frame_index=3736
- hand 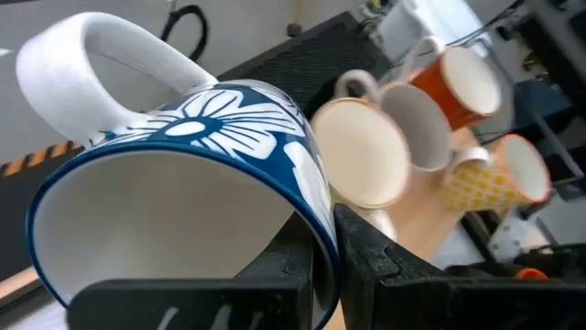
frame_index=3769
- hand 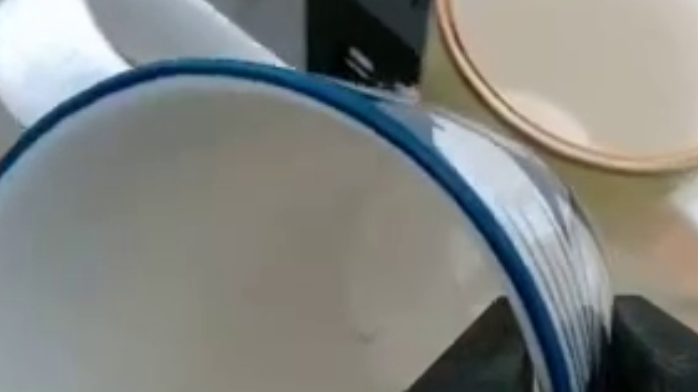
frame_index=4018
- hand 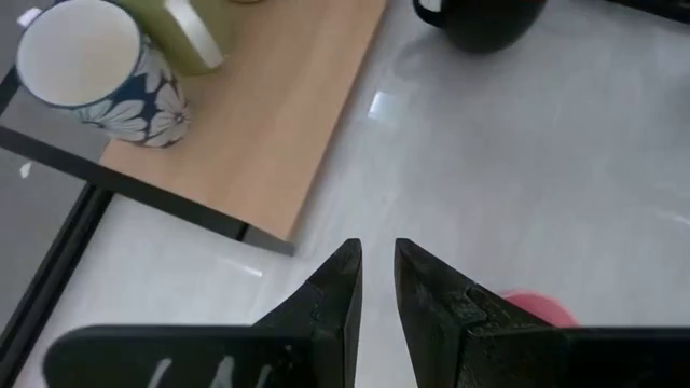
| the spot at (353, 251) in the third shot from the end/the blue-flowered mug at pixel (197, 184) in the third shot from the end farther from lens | blue-flowered mug at pixel (197, 184) in the third shot from the end |
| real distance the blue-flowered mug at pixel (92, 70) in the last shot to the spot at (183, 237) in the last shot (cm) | 17.7 |
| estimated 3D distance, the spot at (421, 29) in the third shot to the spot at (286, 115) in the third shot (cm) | 20.7 |
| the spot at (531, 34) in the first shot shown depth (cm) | 67.1 |
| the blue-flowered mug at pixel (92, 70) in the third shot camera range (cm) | 23.1 |
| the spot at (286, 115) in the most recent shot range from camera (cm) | 33.6 |
